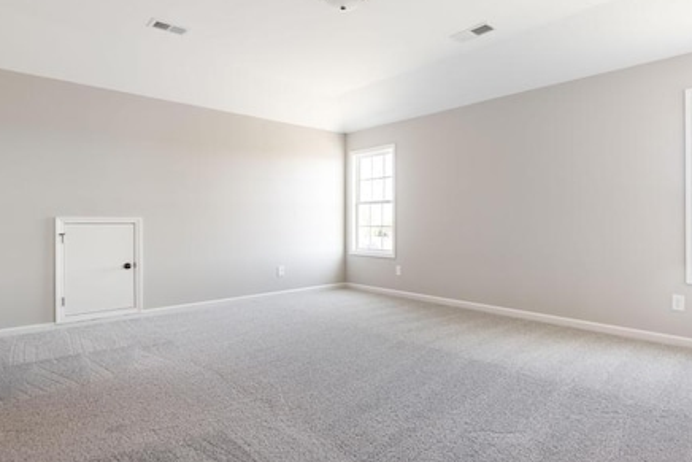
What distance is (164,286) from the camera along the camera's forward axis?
5.54 m

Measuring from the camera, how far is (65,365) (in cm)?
378

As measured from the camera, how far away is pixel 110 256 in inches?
203

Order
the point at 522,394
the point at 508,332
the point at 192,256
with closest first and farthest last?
the point at 522,394
the point at 508,332
the point at 192,256

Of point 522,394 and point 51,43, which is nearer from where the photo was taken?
point 522,394

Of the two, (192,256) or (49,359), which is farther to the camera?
(192,256)

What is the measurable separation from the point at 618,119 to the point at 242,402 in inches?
155

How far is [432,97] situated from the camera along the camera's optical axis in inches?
218

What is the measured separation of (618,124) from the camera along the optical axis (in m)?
4.09

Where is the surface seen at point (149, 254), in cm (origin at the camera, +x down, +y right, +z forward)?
(25, -212, 543)

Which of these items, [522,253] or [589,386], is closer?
[589,386]

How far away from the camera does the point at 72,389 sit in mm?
3306

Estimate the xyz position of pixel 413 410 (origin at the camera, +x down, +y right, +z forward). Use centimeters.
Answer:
(106, 41, 279)

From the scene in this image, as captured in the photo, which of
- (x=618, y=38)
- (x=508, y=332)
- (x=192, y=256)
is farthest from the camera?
(x=192, y=256)

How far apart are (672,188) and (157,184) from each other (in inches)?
204

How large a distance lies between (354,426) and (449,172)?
3.77 meters

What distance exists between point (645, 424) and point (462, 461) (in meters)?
1.13

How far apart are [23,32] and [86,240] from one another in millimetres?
1948

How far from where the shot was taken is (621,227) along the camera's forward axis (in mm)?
4101

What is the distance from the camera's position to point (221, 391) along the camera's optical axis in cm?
319

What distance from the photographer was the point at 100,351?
13.5ft

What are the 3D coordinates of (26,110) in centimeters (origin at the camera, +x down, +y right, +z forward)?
(-114, -296, 471)

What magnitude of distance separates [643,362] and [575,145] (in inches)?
83.6
